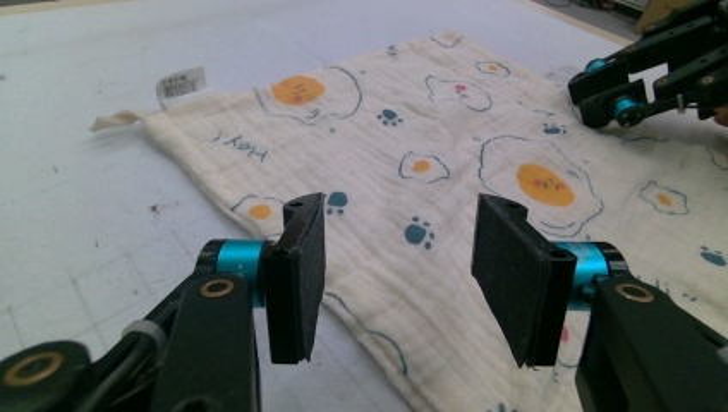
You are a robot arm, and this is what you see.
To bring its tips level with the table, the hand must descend 0.06 m.
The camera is 0.14 m above the table.
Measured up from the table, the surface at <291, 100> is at 0.00 m.
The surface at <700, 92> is 0.05 m above the table.
